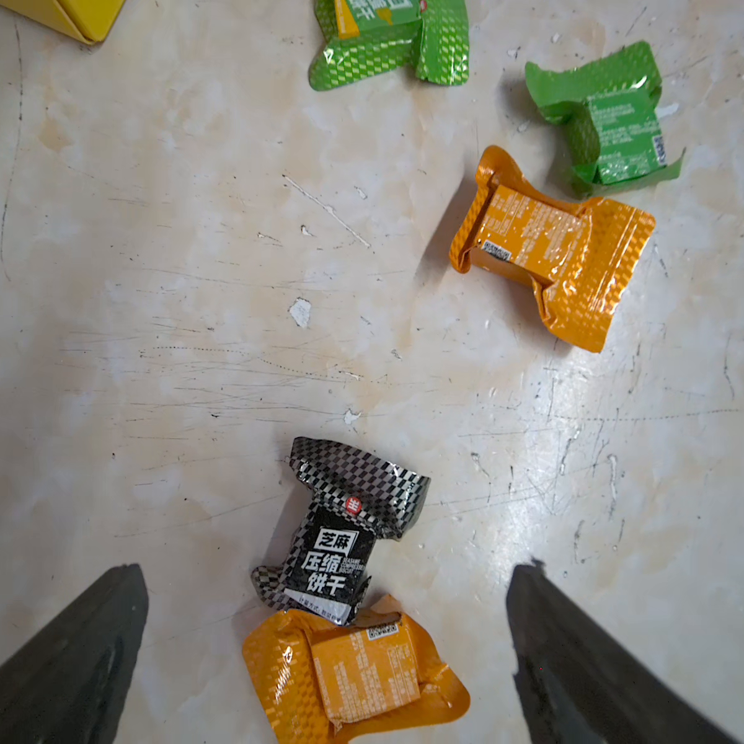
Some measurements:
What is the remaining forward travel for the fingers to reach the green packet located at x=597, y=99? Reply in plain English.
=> Along the gripper's pointing direction, the green packet located at x=597, y=99 lies ahead of the fingertips by 6.4 inches.
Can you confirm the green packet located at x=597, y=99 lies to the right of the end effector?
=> yes
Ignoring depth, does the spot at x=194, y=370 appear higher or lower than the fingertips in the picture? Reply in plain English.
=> In the picture, the spot at x=194, y=370 appears higher than the fingertips.
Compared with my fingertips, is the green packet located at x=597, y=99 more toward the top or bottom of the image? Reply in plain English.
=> The green packet located at x=597, y=99 is closer to the top edge than the fingertips.
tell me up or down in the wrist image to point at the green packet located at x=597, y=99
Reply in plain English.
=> In my own camera frame, to point at the green packet located at x=597, y=99 I have to go up.
